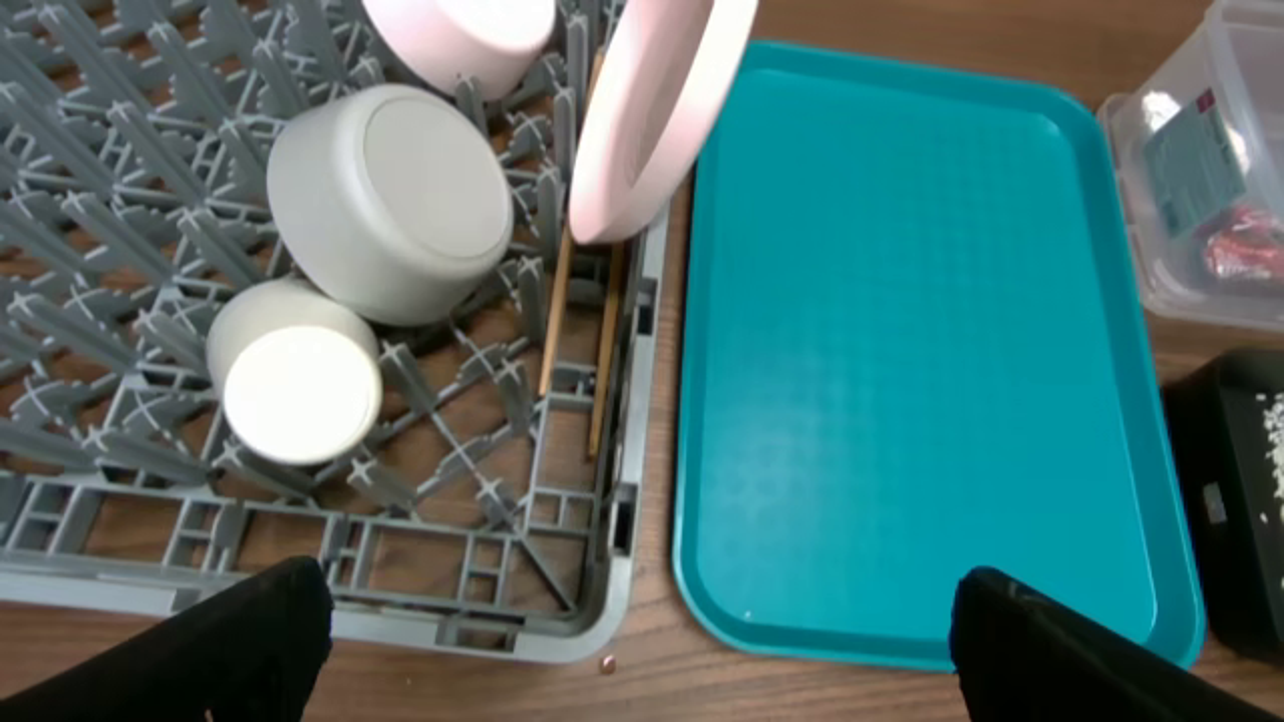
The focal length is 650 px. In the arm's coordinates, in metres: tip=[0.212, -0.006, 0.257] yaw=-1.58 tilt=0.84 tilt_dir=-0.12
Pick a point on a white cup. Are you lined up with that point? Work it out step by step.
White cup: pixel (390, 201)
Going straight down, the gripper lands at: (583, 609)
Gap right in the picture ≈ -0.092 m
Gap up in the picture ≈ 0.162 m
Picture right, in the arm's axes = (cos(yaw), sin(yaw)) = (cos(-1.58), sin(-1.58)) = (-0.009, -1.000)
Picture up, in the arm's axes = (-sin(yaw), cos(yaw)) = (1.000, -0.009)
Move = gap right × picture right + gap up × picture up = -0.092 × (-0.009, -1.000) + 0.162 × (1.000, -0.009) = (0.163, 0.091) m
Target = tip + move = (0.212, -0.006) + (0.163, 0.091) = (0.375, 0.085) m
Length of the move = √(0.163² + 0.091²) = 0.187 m
Lined up (within 0.02 m)? 0.187 ≥ 0.02, so no
